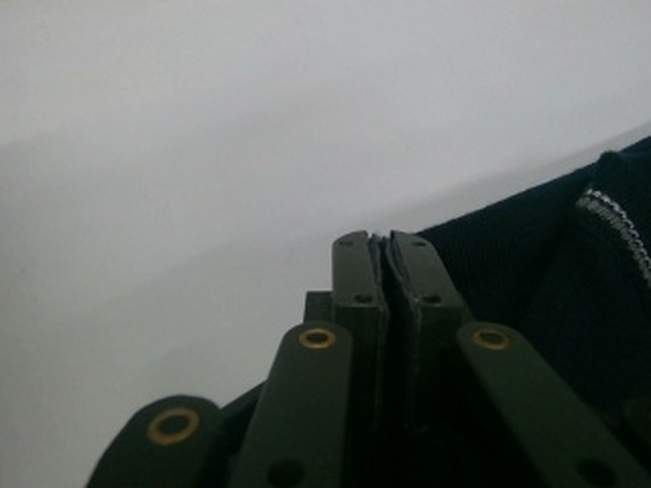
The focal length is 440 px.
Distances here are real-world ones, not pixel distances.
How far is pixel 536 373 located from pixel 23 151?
20.1 centimetres

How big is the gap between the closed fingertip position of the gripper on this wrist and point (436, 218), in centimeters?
6.7

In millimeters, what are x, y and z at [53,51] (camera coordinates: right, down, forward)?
(-126, -89, 206)

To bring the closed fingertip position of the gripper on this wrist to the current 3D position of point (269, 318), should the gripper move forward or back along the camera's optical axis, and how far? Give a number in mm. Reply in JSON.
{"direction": "forward", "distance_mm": 38}

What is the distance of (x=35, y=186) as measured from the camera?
0.569ft

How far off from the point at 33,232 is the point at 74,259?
0.020 metres

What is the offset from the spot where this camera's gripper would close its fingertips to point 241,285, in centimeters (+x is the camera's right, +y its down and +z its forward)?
(-4.2, 0.7, 4.3)

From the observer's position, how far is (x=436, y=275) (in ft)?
0.284

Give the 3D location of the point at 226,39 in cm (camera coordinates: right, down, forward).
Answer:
(-4.7, -9.8, 21.2)

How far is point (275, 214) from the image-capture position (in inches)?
6.67

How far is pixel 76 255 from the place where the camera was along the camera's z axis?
161mm

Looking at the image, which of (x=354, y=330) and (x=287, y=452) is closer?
(x=287, y=452)

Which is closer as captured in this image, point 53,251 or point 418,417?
point 418,417

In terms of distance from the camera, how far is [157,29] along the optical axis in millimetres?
214

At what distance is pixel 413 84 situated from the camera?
202 millimetres

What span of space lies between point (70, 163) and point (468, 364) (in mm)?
174

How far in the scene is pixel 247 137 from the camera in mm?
186

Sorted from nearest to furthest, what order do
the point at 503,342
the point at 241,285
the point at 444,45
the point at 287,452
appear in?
1. the point at 287,452
2. the point at 503,342
3. the point at 241,285
4. the point at 444,45

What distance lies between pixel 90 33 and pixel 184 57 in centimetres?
4.9

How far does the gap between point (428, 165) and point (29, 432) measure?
0.166 metres

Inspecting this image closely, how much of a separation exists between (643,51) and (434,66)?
4.28 inches

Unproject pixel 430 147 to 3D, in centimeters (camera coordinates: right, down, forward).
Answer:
(4.4, -4.1, 18.6)

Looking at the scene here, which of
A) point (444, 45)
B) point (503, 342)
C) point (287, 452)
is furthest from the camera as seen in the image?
point (444, 45)

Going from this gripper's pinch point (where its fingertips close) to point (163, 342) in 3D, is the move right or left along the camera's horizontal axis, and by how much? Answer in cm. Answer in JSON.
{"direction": "left", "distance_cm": 6.5}

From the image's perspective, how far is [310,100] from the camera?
196mm

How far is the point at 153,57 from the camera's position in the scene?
20.6 cm

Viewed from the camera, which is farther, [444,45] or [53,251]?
[444,45]
